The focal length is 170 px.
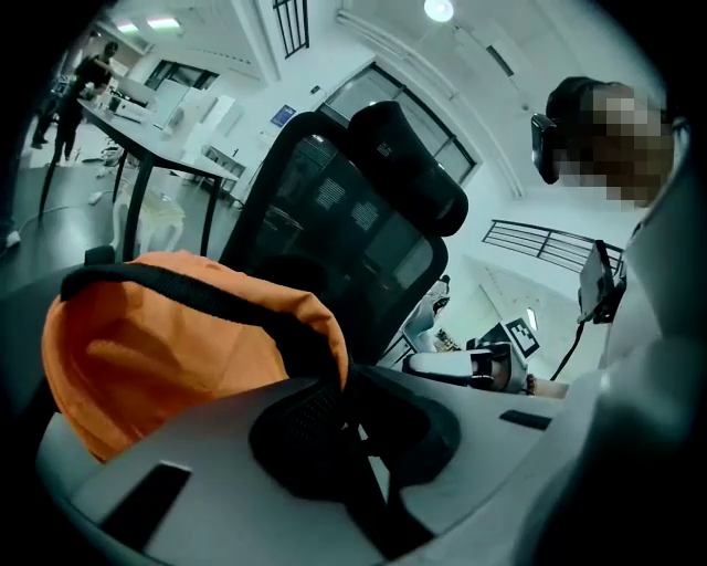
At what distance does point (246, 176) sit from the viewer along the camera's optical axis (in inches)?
99.78

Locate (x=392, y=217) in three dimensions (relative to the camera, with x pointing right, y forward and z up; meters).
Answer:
(0.095, 0.376, 0.155)

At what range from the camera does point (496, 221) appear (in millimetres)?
3442

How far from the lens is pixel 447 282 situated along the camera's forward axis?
304.9 centimetres

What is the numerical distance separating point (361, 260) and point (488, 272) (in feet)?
17.955

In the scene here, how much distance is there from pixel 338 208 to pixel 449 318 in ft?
17.170

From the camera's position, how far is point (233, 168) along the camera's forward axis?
2.335 m

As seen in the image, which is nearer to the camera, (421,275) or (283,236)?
(283,236)

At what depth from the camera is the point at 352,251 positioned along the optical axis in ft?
1.163

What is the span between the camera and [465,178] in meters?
3.334

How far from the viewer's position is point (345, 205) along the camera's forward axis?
32.2 centimetres

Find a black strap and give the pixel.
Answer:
[189,293]

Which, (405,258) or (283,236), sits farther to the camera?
(405,258)

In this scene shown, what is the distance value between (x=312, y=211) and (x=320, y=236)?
4.9cm

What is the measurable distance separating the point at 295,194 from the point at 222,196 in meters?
3.609

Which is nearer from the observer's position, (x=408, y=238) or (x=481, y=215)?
(x=408, y=238)

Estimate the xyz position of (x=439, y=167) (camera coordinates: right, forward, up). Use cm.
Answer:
(22.0, 35.0, 29.3)

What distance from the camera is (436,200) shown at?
366mm
